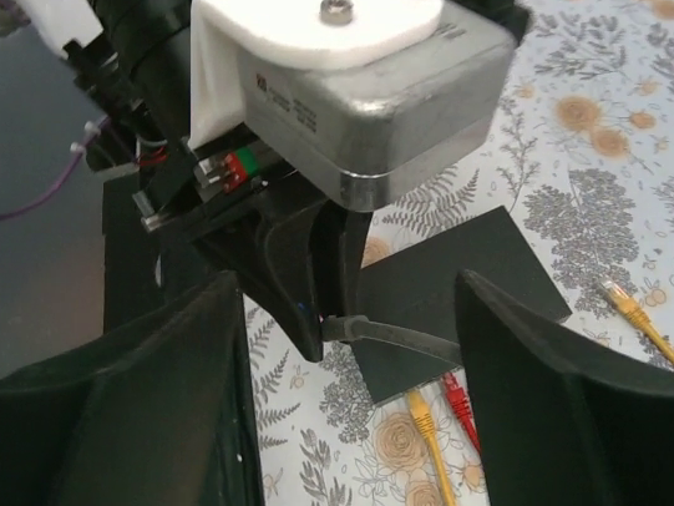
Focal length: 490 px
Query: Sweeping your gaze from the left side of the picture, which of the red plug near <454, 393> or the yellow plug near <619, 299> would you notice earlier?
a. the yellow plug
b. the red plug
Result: b.
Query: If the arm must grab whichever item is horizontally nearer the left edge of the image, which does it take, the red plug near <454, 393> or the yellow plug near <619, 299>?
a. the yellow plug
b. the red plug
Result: b.
